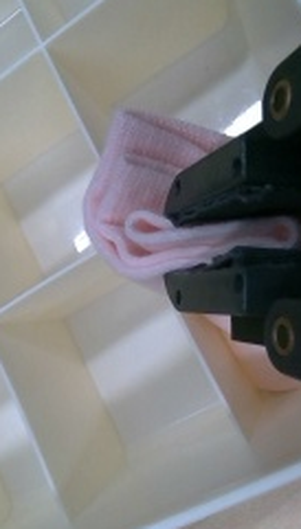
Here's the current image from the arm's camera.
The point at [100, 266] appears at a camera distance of fifteen centimetres.
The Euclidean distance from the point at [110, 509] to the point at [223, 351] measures five centimetres.
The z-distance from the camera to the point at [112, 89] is eighteen centimetres.
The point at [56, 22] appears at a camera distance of seventeen centimetres.
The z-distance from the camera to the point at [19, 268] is eighteen centimetres.
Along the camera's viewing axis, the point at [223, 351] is fourteen centimetres out.
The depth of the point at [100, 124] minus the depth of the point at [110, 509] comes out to three centimetres.
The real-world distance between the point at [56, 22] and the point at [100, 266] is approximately nine centimetres.
